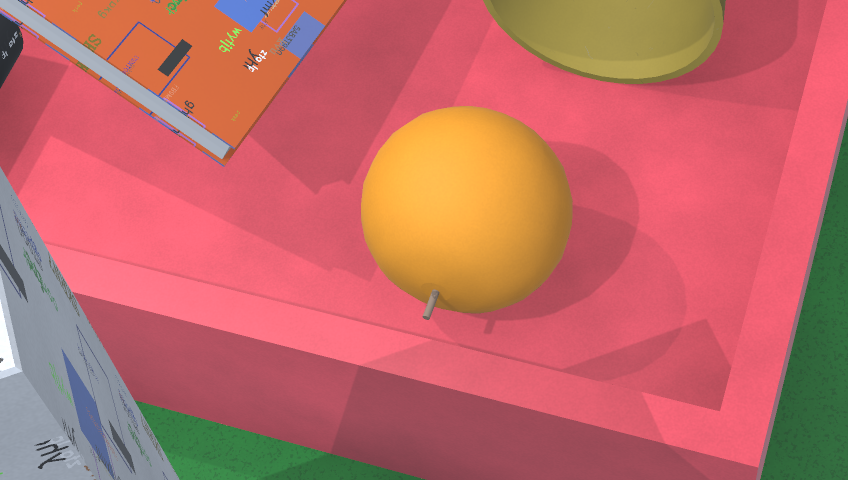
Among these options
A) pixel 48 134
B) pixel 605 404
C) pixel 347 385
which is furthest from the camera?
pixel 48 134

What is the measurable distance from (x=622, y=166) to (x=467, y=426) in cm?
14.5

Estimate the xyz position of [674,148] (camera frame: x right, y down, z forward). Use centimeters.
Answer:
(9.2, -3.4, 57.8)

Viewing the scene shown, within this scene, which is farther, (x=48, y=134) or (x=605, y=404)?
(x=48, y=134)

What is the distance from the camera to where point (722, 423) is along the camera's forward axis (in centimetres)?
44.1

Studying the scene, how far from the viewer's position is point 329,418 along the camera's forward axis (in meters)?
0.504

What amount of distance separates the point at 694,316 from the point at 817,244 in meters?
0.054

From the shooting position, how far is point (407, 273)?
51.4cm

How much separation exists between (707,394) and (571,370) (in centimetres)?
4.6

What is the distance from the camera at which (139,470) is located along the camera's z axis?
337 mm

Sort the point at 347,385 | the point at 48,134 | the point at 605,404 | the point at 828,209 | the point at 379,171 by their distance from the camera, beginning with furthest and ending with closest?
1. the point at 48,134
2. the point at 828,209
3. the point at 379,171
4. the point at 347,385
5. the point at 605,404

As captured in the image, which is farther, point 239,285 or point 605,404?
point 239,285

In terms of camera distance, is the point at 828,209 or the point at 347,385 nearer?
the point at 347,385

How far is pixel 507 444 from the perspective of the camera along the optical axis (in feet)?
1.560

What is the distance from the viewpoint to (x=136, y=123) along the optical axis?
61.0 cm

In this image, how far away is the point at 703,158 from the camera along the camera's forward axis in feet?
1.886

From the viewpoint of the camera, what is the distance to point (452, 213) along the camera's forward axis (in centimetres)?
49.6

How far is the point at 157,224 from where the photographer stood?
0.584 metres

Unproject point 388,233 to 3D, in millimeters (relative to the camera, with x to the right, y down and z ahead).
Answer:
(-11, -2, 508)

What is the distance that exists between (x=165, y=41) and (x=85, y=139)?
96mm

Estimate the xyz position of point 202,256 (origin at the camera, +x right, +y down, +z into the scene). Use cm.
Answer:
(-8.1, 0.6, 57.4)

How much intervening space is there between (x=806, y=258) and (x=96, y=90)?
0.965 feet
